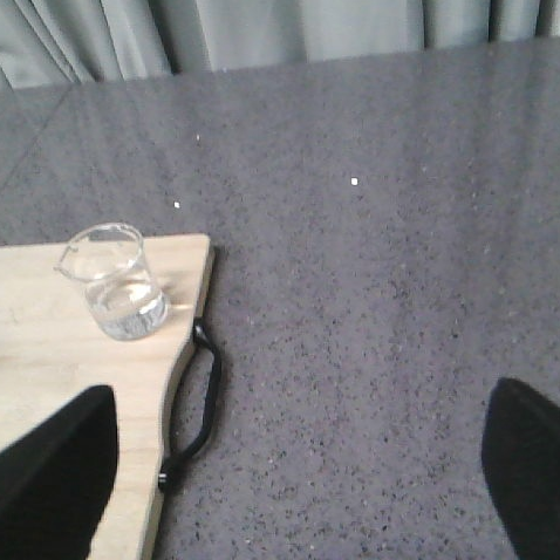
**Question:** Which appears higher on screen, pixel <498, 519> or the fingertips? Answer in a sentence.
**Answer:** The fingertips are higher in the image.

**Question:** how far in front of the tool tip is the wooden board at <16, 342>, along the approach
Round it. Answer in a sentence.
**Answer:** The approach-axis offset between the TCP and the wooden board at <16, 342> is 24 cm.

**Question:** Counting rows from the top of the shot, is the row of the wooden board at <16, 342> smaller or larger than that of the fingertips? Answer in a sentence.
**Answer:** The row number is smaller for the wooden board at <16, 342>.

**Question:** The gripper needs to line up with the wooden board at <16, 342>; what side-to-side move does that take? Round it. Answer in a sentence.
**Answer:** To line the gripper up with the wooden board at <16, 342>, it needs to move 19 cm to the left.

